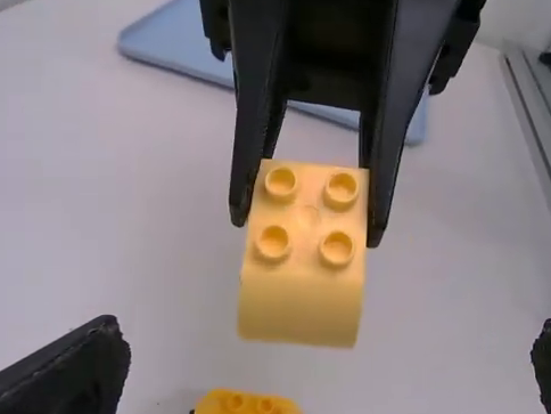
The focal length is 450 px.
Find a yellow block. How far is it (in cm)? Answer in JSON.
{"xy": [304, 297], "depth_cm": 11.1}
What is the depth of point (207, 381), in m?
0.258
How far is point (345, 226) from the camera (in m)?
0.115
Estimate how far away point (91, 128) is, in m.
0.396
